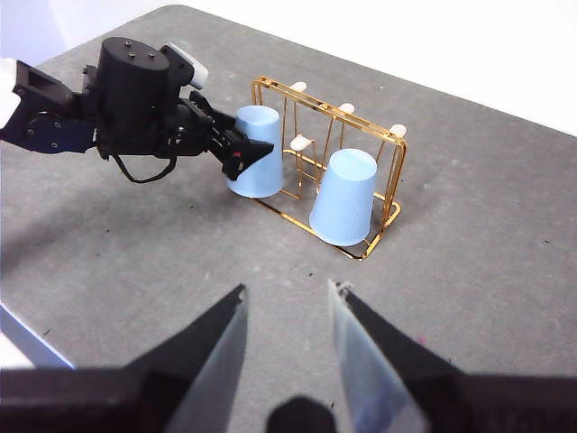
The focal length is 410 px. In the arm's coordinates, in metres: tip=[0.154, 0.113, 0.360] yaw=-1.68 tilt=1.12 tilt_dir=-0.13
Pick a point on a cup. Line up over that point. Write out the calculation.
Cup: at (339, 218)
Spot straight below the gripper: below the image
Offset right in the image ≈ 0.065 m
Offset up in the image ≈ 0.259 m
Image right, in the arm's axes = (cos(yaw), sin(yaw)) = (cos(-1.68), sin(-1.68)) = (-0.109, -0.994)
Image up, in the arm's axes = (-sin(yaw), cos(yaw)) = (0.994, -0.109)
Move = offset right × image right + offset up × image up = 0.065 × (-0.109, -0.994) + 0.259 × (0.994, -0.109) = (0.250, -0.093) m
Goal = tip + move = (0.154, 0.113) + (0.250, -0.093) = (0.404, 0.020) m
Distance to move = √(0.250² + (-0.093)²) = 0.267 m
Lined up already (within 0.02 m)? 0.267 ≥ 0.02, so no
